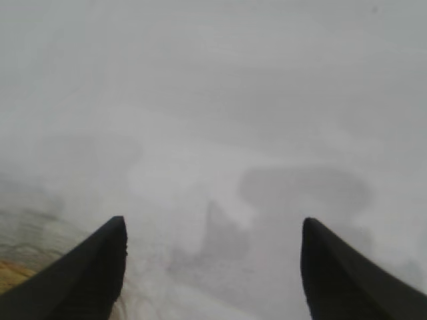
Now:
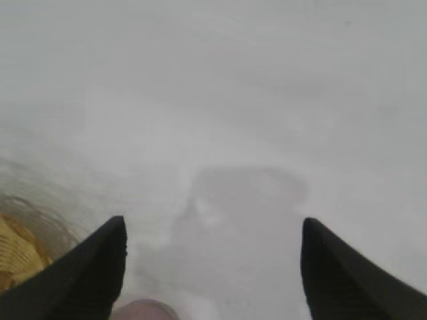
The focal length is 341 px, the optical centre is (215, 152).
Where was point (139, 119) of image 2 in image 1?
[170, 157]
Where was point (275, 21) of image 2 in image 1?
[299, 31]
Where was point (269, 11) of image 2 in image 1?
[291, 21]
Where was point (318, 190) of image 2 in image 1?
[377, 211]
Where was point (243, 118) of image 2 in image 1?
[279, 140]
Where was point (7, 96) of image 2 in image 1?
[41, 151]
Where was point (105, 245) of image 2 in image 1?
on the gripper
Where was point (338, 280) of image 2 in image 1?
on the gripper
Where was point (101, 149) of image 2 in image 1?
[135, 192]
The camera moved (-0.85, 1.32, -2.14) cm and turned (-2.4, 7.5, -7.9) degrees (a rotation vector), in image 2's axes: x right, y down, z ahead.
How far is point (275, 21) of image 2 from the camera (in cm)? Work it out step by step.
Same point in image 1: (299, 31)
Lens distortion: small
Without the rotation = (299, 31) rotated by (2.4, -7.5, 7.9) degrees = (270, 28)
Disparity in y = 28 - 21 = 7 px, too small to triangulate
Depth ≈ 31.3 cm
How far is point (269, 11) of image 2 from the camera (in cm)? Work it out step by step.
Same point in image 1: (291, 21)
Lens distortion: small
Without the rotation = (291, 21) rotated by (2.4, -7.5, 7.9) degrees = (264, 16)
Disparity in x = 264 - 269 = -5 px, too small to triangulate
Depth ≈ 31.6 cm
